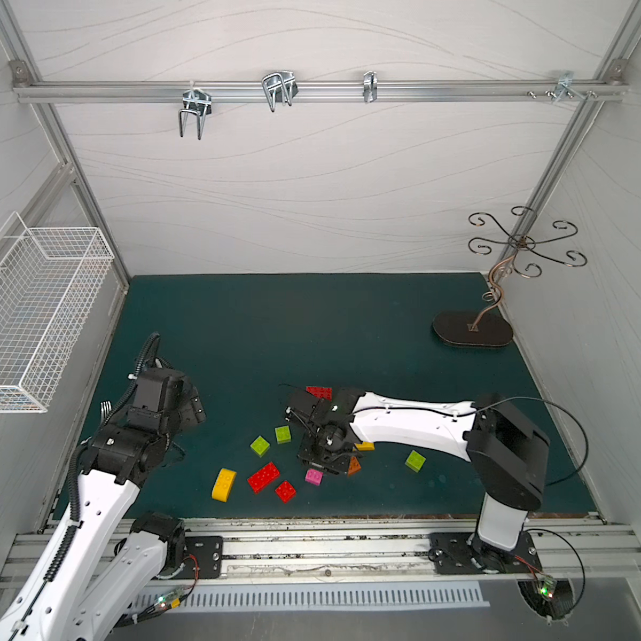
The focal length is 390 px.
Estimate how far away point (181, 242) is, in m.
1.159
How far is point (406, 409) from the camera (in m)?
0.554
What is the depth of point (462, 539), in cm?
76.5
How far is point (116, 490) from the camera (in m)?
0.469
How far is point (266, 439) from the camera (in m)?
0.887
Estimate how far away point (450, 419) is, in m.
0.507
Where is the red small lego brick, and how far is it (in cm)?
(286, 491), 81.3 cm
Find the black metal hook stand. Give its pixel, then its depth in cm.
(459, 327), 110.0 cm
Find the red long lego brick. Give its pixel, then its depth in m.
(261, 480), 0.826 m
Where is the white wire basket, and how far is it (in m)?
(5, 335), 0.699 m
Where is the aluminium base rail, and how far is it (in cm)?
(268, 550), 76.2 cm
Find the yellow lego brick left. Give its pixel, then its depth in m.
(226, 478), 0.832 m
